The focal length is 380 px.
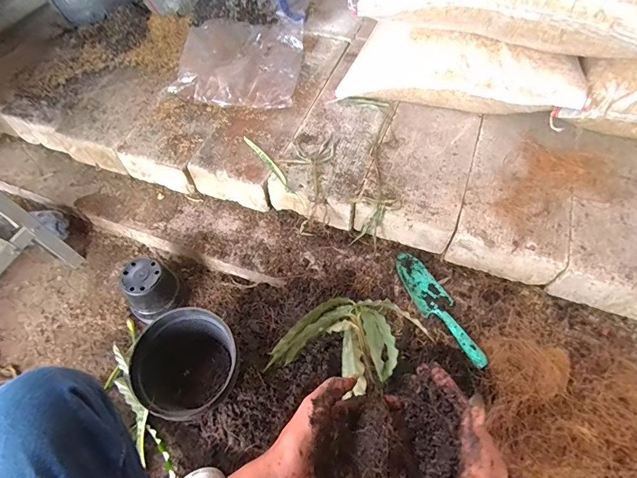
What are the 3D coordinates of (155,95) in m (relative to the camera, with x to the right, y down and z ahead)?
(-0.463, -0.405, 1.051)

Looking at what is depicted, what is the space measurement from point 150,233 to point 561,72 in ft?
3.107

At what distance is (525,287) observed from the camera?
784mm

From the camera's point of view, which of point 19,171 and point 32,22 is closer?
point 19,171

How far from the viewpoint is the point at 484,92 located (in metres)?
0.822

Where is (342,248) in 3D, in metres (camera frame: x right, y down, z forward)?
(0.053, 0.022, 0.852)

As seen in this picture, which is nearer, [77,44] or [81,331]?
[81,331]

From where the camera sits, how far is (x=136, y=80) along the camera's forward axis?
3.568 ft

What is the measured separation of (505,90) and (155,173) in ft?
2.716

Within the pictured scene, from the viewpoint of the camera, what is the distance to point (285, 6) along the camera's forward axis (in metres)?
1.216

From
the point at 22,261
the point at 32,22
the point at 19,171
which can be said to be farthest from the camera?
the point at 32,22

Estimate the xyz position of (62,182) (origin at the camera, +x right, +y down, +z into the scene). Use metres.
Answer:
(-0.696, -0.152, 0.994)

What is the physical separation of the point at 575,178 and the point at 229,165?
0.748 meters

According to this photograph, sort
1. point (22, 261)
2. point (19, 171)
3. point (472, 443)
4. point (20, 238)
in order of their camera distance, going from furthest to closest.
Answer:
point (19, 171) > point (22, 261) > point (20, 238) > point (472, 443)

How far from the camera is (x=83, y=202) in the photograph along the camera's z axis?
0.968 meters

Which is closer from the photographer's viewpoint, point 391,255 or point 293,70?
point 391,255

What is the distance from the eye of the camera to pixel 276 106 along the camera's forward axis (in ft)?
3.191

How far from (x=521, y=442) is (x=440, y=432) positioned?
359 mm

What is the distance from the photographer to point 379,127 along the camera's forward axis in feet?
3.028

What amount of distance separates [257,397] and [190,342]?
16.1 centimetres

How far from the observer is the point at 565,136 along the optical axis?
33.44 inches

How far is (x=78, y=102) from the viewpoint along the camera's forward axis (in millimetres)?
1043

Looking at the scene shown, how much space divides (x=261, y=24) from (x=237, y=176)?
629mm
